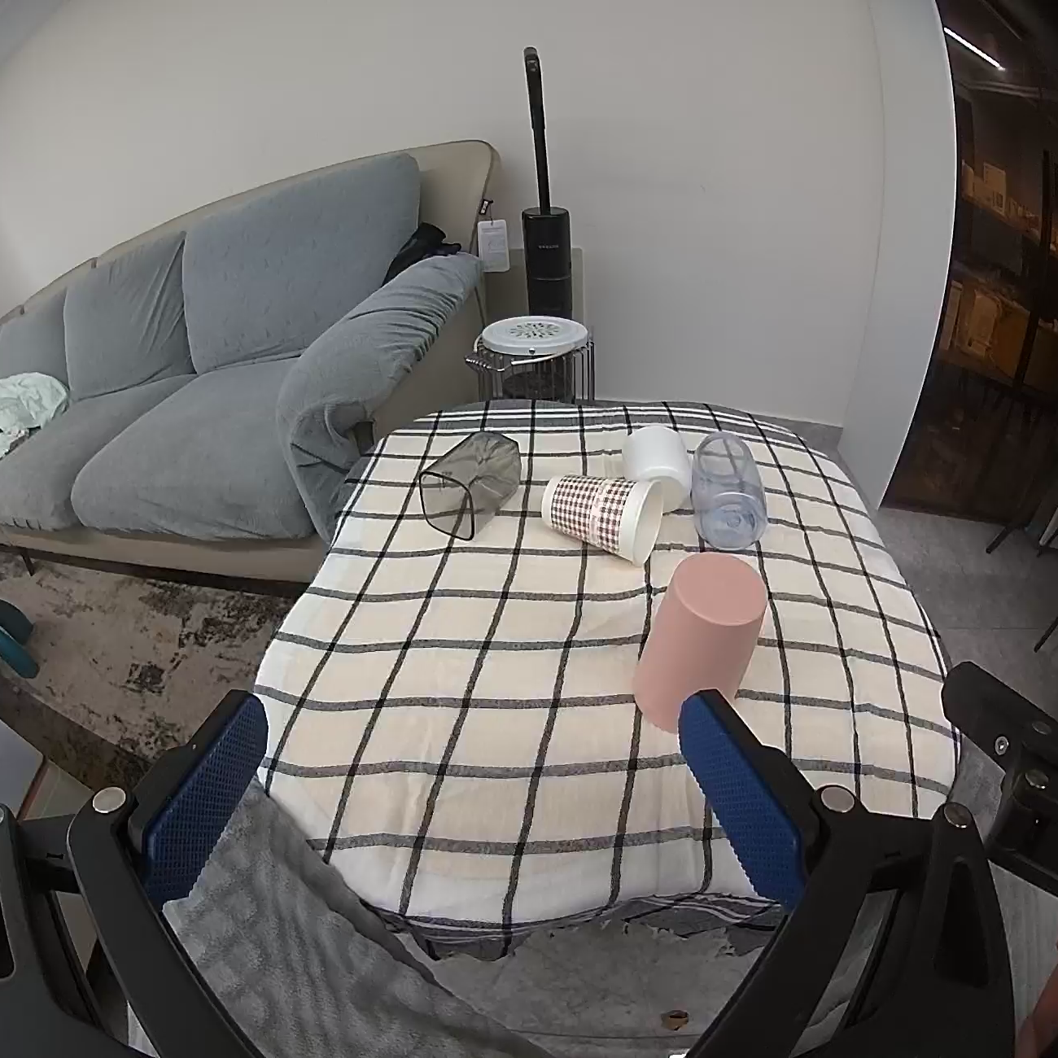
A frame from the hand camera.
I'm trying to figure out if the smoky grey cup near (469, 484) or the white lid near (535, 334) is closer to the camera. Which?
the smoky grey cup
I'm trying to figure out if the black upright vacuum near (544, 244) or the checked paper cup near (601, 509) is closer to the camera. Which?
the checked paper cup
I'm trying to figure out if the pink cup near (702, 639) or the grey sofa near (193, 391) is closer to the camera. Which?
the pink cup
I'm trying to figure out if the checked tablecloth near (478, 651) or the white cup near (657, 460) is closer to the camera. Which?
the checked tablecloth
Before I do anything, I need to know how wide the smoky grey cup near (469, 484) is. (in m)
0.073 m
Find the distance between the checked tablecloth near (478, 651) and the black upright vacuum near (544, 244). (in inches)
39.1 in
